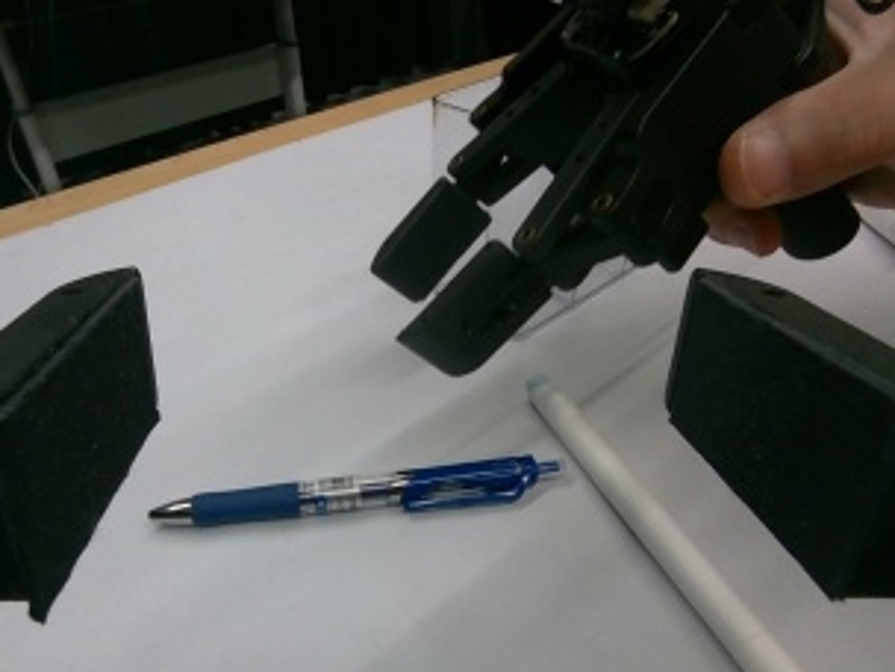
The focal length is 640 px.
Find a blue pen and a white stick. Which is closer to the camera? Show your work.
Blue pen: pixel (490, 481), depth: about 23.2 cm
White stick: pixel (752, 646), depth: about 17.6 cm
Depths: 17.6 < 23.2
Closer: white stick
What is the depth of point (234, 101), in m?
1.985
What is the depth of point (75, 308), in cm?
8.8
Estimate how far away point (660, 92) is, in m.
0.145
